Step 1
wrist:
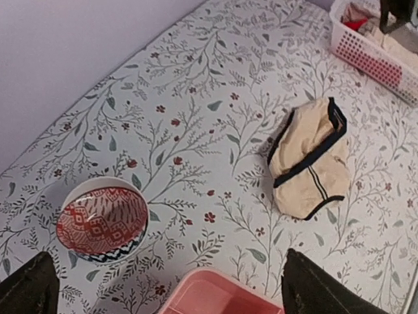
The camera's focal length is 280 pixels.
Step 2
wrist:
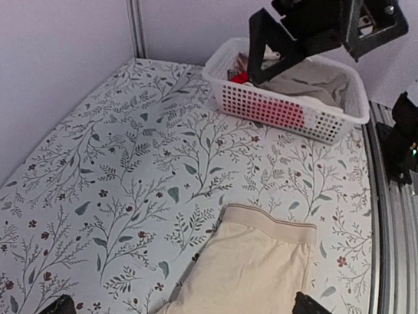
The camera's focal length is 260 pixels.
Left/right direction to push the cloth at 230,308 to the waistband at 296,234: right.
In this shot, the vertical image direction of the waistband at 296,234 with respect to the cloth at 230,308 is up.
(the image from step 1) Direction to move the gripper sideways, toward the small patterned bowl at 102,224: left.
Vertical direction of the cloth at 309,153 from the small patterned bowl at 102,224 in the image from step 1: up
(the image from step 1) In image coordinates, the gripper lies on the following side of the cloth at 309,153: left.
